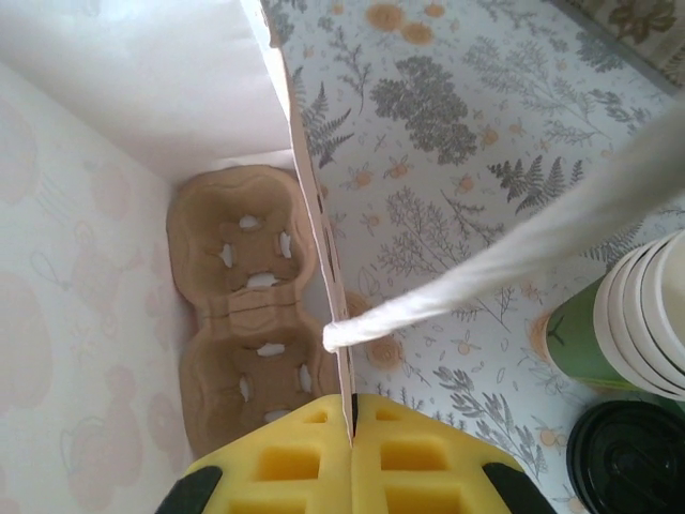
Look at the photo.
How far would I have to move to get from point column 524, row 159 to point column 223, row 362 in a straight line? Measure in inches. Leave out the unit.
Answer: 12.7
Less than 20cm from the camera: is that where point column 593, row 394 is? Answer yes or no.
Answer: No
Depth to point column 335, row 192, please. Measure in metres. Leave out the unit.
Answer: 0.384
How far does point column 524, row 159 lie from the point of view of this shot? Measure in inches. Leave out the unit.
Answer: 15.5
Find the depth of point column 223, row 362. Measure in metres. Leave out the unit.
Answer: 0.297
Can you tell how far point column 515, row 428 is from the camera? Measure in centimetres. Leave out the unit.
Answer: 32.0
